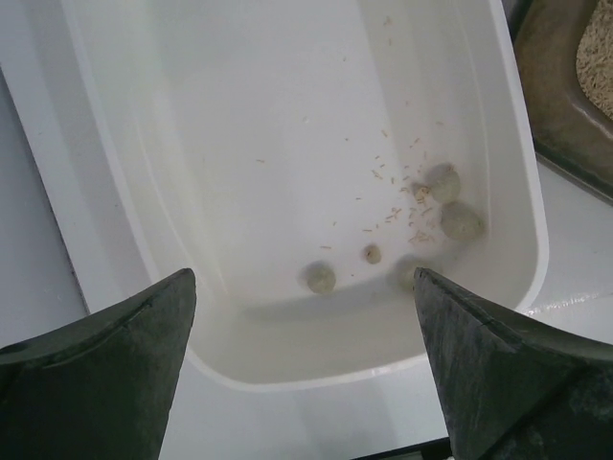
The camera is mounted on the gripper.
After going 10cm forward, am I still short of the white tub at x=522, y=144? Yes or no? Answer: Yes
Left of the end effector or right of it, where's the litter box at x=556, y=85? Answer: right
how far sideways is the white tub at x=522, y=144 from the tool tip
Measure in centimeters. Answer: 16.7 right
